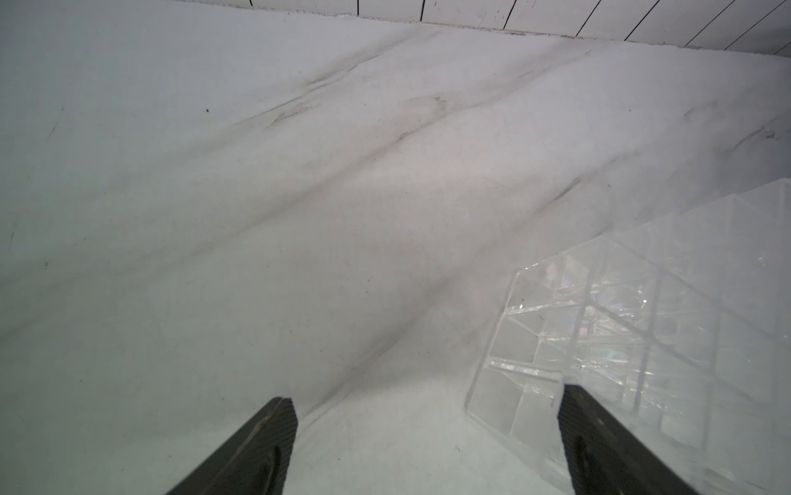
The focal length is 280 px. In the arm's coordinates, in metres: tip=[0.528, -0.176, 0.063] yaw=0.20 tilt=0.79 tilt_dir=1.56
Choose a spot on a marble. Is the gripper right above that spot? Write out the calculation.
Marble: pixel (284, 189)
Going straight down, the gripper lands at: (391, 385)
Offset right in the image ≈ -0.061 m
Offset up in the image ≈ 0.094 m
Image right, in the arm's axes = (cos(yaw), sin(yaw)) = (cos(0.20), sin(0.20)) = (0.980, 0.199)
Image up, in the arm's axes = (-sin(yaw), cos(yaw)) = (-0.199, 0.980)
Move = offset right · image right + offset up · image up = -0.061 · (0.980, 0.199) + 0.094 · (-0.199, 0.980) = (-0.078, 0.080) m
New position = tip + move = (0.528, -0.176) + (-0.078, 0.080) = (0.450, -0.096) m
Distance to move = √((-0.078)² + 0.080²) = 0.112 m
Lined up (within 0.02 m)? 0.112 ≥ 0.02, so no
